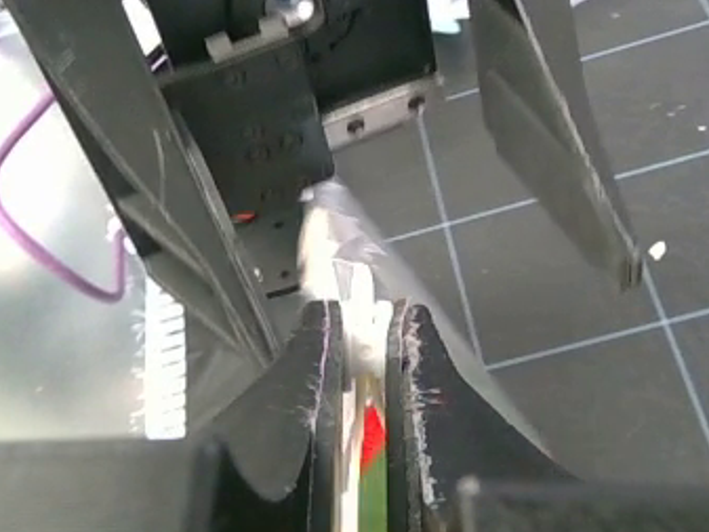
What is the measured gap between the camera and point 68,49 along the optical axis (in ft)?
0.565

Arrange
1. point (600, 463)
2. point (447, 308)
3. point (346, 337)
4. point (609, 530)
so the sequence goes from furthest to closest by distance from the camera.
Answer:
point (447, 308), point (600, 463), point (346, 337), point (609, 530)

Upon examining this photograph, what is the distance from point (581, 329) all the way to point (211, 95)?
0.325m

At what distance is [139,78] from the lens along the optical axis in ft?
0.581

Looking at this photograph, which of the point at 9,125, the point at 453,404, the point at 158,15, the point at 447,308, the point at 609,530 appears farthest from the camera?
the point at 9,125

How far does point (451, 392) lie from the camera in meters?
0.103

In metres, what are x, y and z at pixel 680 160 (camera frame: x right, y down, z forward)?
(0.206, -0.066, 0.510)

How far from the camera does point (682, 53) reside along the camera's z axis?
547 millimetres

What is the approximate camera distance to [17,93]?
718mm

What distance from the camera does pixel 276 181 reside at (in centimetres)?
23.6

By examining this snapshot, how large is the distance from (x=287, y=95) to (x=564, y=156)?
7.5 cm

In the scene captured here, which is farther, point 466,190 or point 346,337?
point 466,190

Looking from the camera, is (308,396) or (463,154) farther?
(463,154)

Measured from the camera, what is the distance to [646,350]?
1.512ft

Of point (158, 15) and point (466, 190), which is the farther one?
point (466, 190)

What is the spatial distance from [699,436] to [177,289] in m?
0.321

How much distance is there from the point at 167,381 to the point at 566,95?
40.4 centimetres

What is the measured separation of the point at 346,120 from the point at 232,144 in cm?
3.6

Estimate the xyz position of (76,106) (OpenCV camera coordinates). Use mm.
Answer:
(-59, -34, 175)

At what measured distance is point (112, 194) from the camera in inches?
8.33

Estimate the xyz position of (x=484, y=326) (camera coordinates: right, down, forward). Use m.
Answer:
(0.078, 0.036, 0.495)

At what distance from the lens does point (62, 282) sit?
1.977 ft
